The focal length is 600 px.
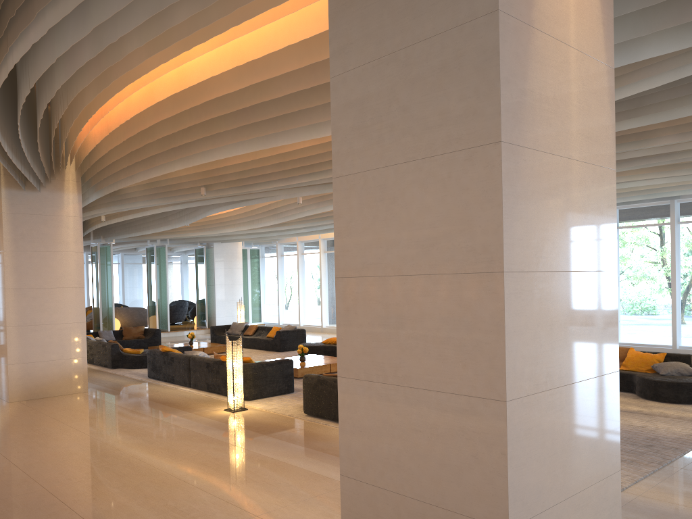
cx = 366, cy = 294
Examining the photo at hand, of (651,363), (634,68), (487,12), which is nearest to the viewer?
(487,12)

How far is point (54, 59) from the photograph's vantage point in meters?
4.58

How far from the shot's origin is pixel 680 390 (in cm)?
843

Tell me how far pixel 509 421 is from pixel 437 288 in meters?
0.77

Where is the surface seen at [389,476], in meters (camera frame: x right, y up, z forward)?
(0.13, -1.06, 3.48)

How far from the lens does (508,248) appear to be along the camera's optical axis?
9.53ft

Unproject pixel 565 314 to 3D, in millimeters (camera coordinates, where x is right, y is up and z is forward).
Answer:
(1093, -112, 3288)

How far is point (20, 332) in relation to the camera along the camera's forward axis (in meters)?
9.99

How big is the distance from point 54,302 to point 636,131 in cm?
950

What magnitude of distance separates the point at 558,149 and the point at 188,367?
892 centimetres

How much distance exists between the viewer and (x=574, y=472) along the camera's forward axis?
3.35 m

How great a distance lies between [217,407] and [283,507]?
175 inches

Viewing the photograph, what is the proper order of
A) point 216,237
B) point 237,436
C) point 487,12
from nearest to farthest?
point 487,12
point 237,436
point 216,237

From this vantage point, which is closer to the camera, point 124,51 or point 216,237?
point 124,51

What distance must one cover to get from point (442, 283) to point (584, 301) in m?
0.91

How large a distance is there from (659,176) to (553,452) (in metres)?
8.53

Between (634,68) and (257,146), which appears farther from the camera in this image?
(257,146)

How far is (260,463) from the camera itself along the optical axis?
619 cm

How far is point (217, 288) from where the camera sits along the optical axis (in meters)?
23.2

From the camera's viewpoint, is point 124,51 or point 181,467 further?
point 181,467

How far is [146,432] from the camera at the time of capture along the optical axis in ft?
25.1

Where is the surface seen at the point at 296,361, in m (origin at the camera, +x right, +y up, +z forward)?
(-1.47, -1.40, 12.52)

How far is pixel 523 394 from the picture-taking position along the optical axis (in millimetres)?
2992
